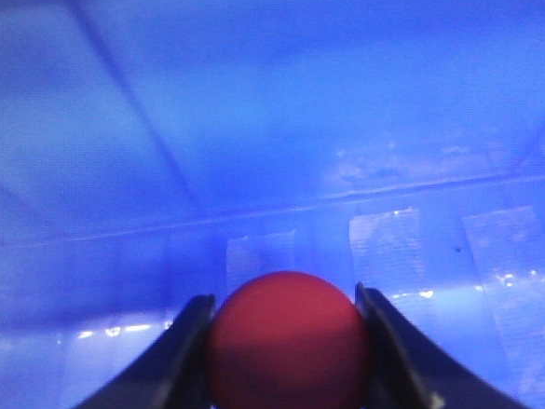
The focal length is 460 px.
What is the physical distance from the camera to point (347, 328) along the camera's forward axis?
0.333 ft

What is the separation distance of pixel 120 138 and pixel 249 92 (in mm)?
48

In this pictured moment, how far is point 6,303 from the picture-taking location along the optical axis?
8.18 inches

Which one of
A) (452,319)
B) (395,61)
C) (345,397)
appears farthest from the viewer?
(452,319)

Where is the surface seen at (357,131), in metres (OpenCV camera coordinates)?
(0.031, -0.027, 0.168)

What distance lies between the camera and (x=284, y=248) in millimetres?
208

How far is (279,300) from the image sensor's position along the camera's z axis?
10.6 cm

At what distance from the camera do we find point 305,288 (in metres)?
0.11

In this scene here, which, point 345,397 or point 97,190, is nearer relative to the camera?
point 345,397

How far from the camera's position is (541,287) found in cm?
19.1

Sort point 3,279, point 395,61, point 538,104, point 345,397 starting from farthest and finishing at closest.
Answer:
point 3,279
point 538,104
point 395,61
point 345,397

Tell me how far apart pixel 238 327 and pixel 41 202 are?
0.410 feet

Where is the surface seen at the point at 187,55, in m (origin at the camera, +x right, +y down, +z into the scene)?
(-0.024, -0.042, 0.128)

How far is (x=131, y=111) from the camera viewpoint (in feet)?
0.48

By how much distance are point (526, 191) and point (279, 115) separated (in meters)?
0.13

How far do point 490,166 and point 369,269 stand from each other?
2.74 inches

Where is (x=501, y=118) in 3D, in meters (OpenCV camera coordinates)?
(0.085, -0.032, 0.171)

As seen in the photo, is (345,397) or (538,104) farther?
(538,104)

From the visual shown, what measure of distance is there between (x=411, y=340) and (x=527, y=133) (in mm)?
132

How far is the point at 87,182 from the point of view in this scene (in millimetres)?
179

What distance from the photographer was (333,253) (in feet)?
0.67

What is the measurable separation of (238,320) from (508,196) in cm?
15.9
